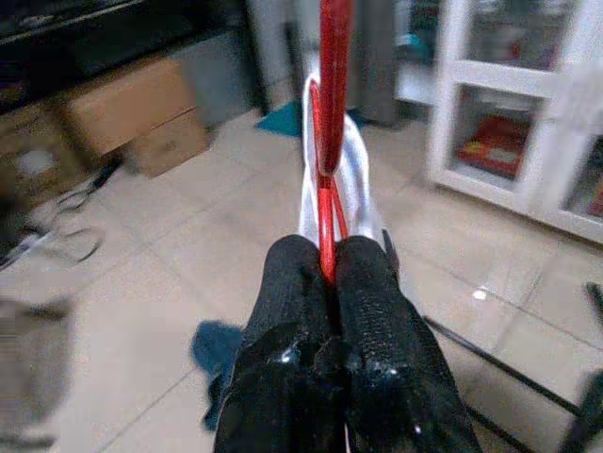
Depth of the spot at pixel x=532, y=75 from the viewer? Answer: Around 89.8cm.
The spot at pixel x=323, y=130 and the spot at pixel x=532, y=75: distance? Answer: Around 104.1cm.
Quick one: depth of the spot at pixel x=484, y=43? Answer: Around 100.4cm.
How far would I have to move to get from the spot at pixel x=314, y=255 to the spot at pixel x=317, y=309 in a straight line? Answer: Around 2.0cm.
Compute the depth of the spot at pixel x=314, y=255 in camera coordinates. Answer: Around 8.8cm.
